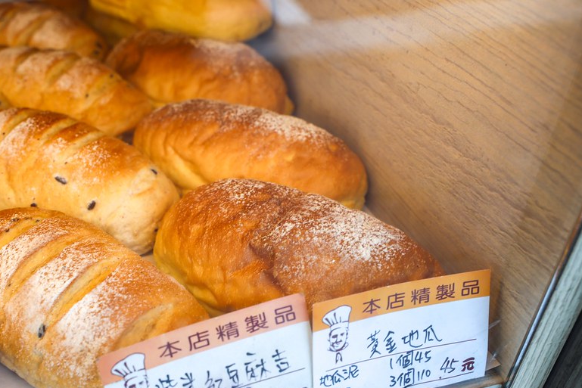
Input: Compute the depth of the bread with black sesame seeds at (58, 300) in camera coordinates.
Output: Maybe 0.40 m.
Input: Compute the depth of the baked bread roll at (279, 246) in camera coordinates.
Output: Maybe 0.42 m.
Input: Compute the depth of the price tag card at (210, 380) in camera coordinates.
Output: Maybe 0.35 m.
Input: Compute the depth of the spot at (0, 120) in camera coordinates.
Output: Maybe 0.53 m.
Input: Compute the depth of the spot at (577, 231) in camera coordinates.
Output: Maybe 0.35 m.
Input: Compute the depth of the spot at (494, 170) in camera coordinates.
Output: Maybe 0.39 m.
